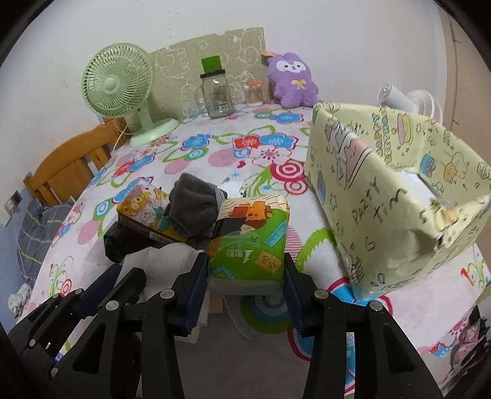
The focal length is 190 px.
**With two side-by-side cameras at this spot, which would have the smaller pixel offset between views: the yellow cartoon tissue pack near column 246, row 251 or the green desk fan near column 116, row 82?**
the green desk fan

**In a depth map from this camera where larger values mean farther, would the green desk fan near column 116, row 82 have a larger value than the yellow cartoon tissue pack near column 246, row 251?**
yes

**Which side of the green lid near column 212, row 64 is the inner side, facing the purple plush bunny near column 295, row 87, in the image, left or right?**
right

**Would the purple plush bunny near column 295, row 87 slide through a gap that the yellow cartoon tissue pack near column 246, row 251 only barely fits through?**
no

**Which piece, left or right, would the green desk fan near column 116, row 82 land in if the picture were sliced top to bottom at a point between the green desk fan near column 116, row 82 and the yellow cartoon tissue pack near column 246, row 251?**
left

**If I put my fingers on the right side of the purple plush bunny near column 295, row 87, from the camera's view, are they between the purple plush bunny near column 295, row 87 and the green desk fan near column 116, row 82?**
no

